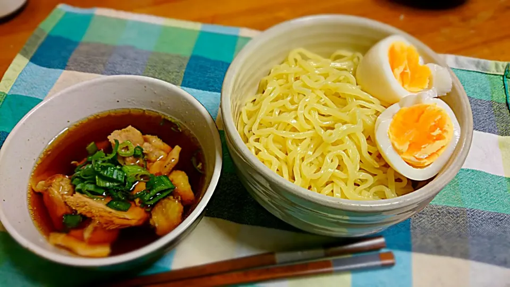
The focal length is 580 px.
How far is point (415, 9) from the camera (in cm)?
50.3
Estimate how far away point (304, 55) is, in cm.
40.6
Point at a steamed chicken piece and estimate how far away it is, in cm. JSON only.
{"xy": [106, 212], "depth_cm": 34.4}
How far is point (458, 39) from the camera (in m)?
0.479
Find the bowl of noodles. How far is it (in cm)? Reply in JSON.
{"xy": [343, 123], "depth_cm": 36.9}
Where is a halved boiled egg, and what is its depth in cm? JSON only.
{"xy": [399, 71], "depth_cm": 37.2}
